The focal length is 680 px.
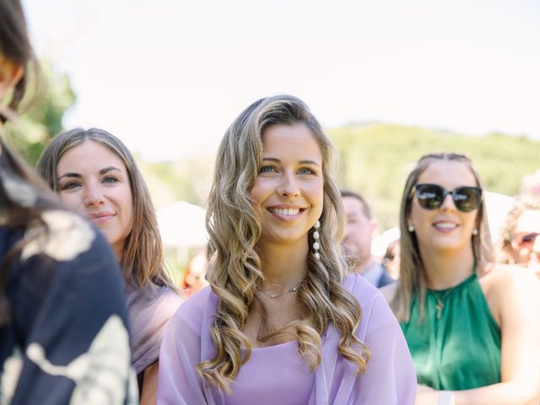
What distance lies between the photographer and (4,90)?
1269 mm

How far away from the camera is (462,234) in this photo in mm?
4141

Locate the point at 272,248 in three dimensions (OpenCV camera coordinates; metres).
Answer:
(0.01, 0.20, 2.95)

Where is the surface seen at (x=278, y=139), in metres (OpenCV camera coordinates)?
(0.04, -0.26, 2.88)

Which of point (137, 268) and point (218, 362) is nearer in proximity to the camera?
point (218, 362)

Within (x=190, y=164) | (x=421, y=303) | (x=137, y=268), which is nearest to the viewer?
(x=137, y=268)

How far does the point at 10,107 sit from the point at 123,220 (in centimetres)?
208

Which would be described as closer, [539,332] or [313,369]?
[313,369]

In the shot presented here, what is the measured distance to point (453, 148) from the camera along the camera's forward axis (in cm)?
5612

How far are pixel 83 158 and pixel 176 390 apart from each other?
4.33ft

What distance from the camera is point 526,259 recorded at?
5.33m

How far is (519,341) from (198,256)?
5067mm

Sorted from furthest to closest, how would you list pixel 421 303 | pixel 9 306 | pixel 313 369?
pixel 421 303, pixel 313 369, pixel 9 306

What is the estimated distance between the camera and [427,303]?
415 cm

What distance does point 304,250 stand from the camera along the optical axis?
2994 mm

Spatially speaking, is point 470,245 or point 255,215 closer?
point 255,215

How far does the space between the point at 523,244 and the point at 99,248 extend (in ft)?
15.5

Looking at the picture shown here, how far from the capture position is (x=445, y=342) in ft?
12.9

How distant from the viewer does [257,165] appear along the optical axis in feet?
9.33

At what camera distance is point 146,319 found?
3.22 meters

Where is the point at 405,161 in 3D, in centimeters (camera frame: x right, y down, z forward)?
(1157, -350, 5850)

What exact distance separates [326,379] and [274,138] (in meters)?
1.00

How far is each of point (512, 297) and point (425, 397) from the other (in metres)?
0.79
